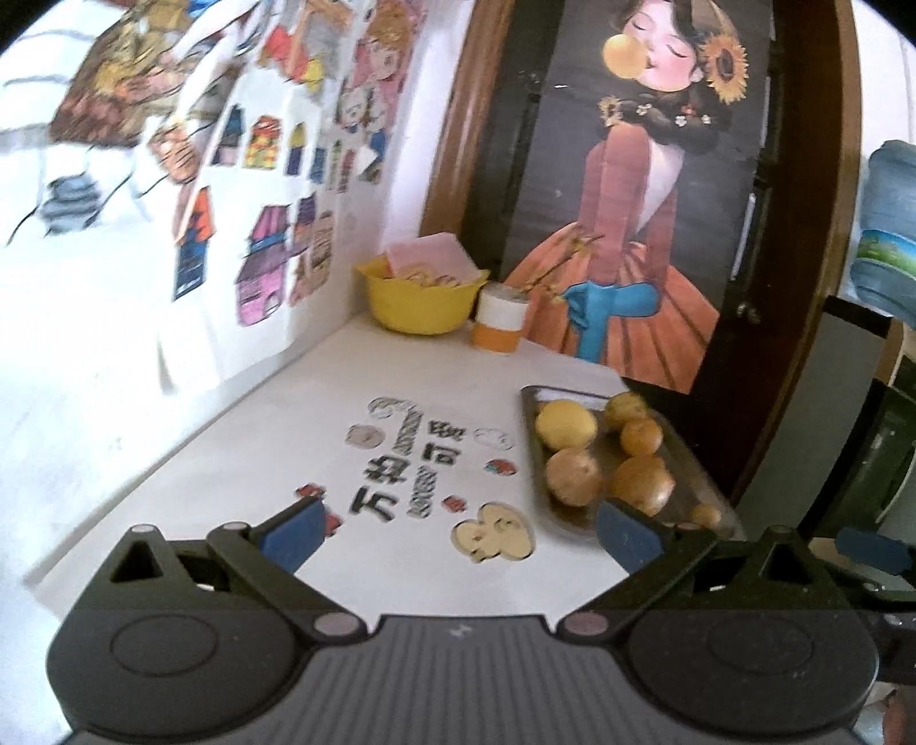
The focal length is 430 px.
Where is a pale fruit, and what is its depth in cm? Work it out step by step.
Position in the image: (564, 423)
Endpoints: (535, 427), (595, 421)
Apparent size = √((595 − 535)² + (427 − 421)²) = 60 px
Actual size ≈ 6.3 cm
Depth = focal length × actual size / apparent size = 430 × 6.3 / 60 = 45.1 cm
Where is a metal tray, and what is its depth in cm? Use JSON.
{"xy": [694, 487], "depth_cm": 40.3}
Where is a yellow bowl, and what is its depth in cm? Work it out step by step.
Position in the image: (405, 306)
Endpoints: (367, 290), (471, 306)
Apparent size = √((471 − 367)² + (306 − 290)²) = 105 px
Actual size ≈ 17.0 cm
Depth = focal length × actual size / apparent size = 430 × 17.0 / 105 = 69.6 cm
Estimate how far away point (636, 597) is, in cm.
6.3
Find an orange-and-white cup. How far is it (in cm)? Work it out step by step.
Position in the image: (501, 309)
Endpoints: (492, 350), (507, 286)
Apparent size = √((507 − 492)² + (350 − 286)²) = 66 px
Actual size ≈ 10.9 cm
Depth = focal length × actual size / apparent size = 430 × 10.9 / 66 = 71.0 cm
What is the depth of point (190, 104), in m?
0.182
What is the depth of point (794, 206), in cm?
78.1
